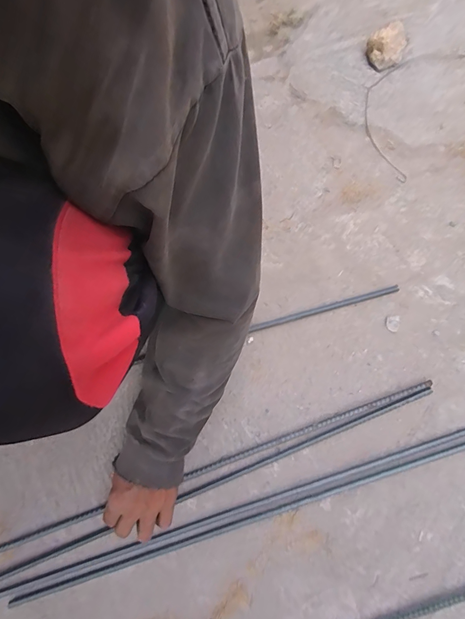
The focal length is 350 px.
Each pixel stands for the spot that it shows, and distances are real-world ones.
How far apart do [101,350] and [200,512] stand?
1.394ft

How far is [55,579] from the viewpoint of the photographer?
18.88 inches

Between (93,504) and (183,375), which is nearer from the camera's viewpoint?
(183,375)

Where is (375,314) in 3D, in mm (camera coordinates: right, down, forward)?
(227, 8, 558)

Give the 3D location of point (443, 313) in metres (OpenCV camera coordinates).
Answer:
(0.333, 0.006, 0.557)

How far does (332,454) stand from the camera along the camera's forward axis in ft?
1.687

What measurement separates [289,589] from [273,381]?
0.913 ft

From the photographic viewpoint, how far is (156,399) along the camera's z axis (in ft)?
1.354

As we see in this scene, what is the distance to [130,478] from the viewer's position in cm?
43.2

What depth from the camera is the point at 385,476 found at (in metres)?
0.504

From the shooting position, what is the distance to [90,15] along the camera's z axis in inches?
4.21

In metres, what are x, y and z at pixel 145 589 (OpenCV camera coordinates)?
(-0.121, 0.390, 0.488)

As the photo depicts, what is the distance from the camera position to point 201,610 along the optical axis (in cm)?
47.5

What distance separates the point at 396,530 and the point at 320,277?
37.9cm

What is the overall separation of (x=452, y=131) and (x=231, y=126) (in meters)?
0.616

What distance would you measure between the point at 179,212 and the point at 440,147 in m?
0.609

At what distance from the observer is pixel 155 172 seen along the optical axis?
0.150 meters

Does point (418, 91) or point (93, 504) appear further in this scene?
point (418, 91)

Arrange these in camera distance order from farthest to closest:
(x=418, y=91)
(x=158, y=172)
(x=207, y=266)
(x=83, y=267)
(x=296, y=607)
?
(x=418, y=91)
(x=296, y=607)
(x=207, y=266)
(x=83, y=267)
(x=158, y=172)

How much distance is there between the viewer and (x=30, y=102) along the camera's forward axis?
125mm

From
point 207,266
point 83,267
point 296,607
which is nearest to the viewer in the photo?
point 83,267

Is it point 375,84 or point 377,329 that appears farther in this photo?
point 375,84

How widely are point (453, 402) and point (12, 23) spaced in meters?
0.620
